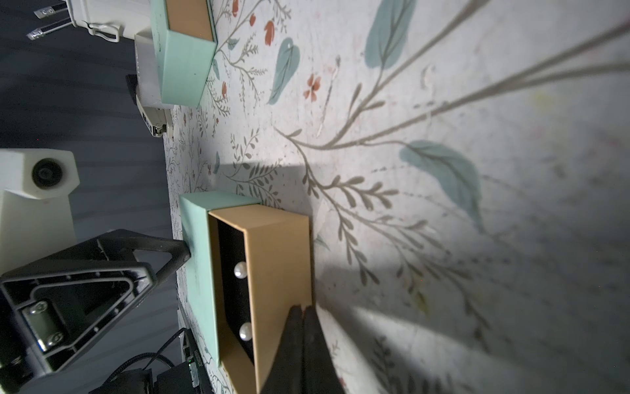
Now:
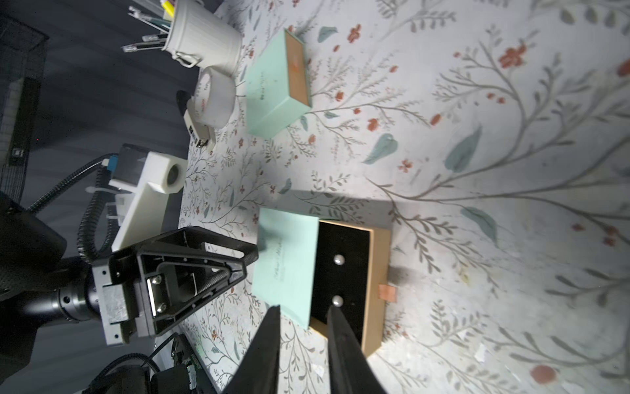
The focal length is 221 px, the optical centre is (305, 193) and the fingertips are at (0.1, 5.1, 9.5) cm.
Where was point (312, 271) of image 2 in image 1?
[212, 287]
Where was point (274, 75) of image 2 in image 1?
[159, 9]
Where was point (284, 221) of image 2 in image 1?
[187, 215]
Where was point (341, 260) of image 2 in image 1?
[241, 272]
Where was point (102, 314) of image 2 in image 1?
out of view
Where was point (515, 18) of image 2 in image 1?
out of view
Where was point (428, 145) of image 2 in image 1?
[337, 31]
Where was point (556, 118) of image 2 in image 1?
out of view
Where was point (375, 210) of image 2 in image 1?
[289, 179]
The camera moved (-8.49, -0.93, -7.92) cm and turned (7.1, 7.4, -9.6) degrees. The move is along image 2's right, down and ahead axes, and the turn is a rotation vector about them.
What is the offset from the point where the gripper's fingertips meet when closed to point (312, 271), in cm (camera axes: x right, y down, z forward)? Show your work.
Match in image 1: (212, 287)
Lens distortion: small
With the camera's turn undone = (212, 287) rotated by (-7.1, -7.4, 9.6) degrees = (150, 308)
Parallax in x = 150 − 312 = -162 px
Pixels from centre = 150 − 305 = -155 px
Depth = (focal length × move right − pixels from centre × move ahead) ÷ parallax = (221 × (-8.49) − (-155) × (-7.92)) ÷ (-162) = (-1876.29 − 1227.6) ÷ (-162) = -3103.89 ÷ (-162) = 19.2 cm
Right of the camera ≈ 0.6 cm
Down from the camera ≈ 6.3 cm
From the fingertips = (right, down, depth) − fingertips = (0.6, 6.3, 19.2) − (0.1, 5.1, 9.5) = (0.5, 1.2, 9.7) cm
Between the fingers? no
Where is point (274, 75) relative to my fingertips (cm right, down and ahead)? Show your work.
Match in image 1: (159, 9)
Lens distortion: small
With the camera's turn undone = (159, 9) rotated by (-7.1, -7.4, 9.6) degrees = (163, 15)
Parallax in x = 163 − 274 = -111 px
Pixels from centre = 163 − 305 = -142 px
Depth = (focal length × move right − pixels from centre × move ahead) ÷ parallax = (221 × (-8.49) − (-142) × (-7.92)) ÷ (-111) = (-1876.29 − 1124.64) ÷ (-111) = -3000.93 ÷ (-111) = 27.0 cm
Right of the camera ≈ -3.8 cm
Down from the camera ≈ -13.5 cm
From the fingertips = (right, down, depth) − fingertips = (-3.8, -13.5, 27.0) − (0.1, 5.1, 9.5) = (-3.9, -18.6, 17.5) cm
Between the fingers? no
